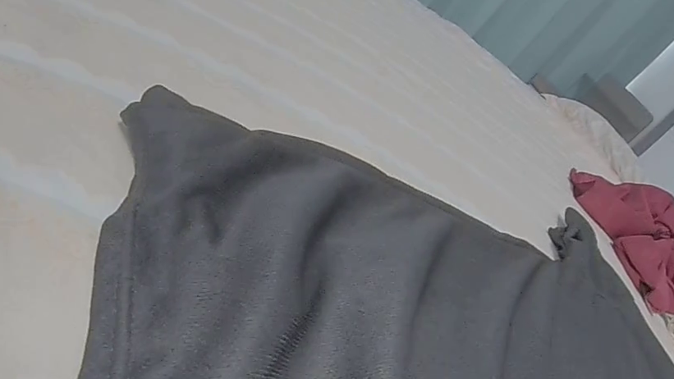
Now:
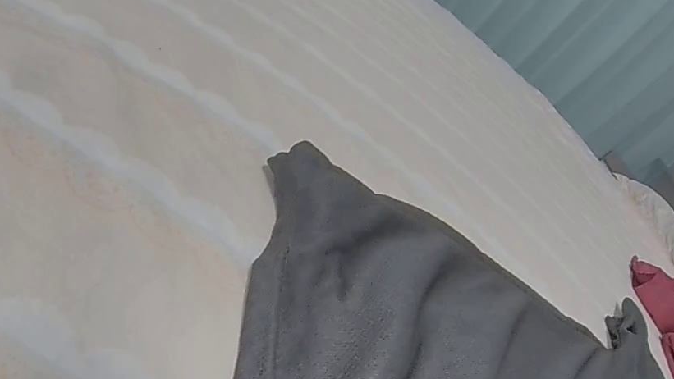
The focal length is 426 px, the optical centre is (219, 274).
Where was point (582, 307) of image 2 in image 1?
[519, 221]
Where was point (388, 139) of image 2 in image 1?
[275, 78]
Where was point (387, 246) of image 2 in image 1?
[267, 182]
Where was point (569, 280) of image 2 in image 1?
[501, 198]
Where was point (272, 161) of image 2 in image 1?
[125, 113]
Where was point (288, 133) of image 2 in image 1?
[145, 83]
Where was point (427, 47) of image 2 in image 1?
out of view
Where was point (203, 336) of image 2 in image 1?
[44, 311]
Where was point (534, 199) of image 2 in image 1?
[453, 122]
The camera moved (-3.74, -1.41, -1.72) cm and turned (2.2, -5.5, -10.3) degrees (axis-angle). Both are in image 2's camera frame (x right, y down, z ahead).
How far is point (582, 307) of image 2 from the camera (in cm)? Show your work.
In image 1: (519, 221)
Lens distortion: too large to triangulate
Depth ≈ 33.7 cm
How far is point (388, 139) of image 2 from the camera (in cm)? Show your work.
In image 1: (275, 78)
Lens distortion: too large to triangulate
Depth ≈ 29.8 cm
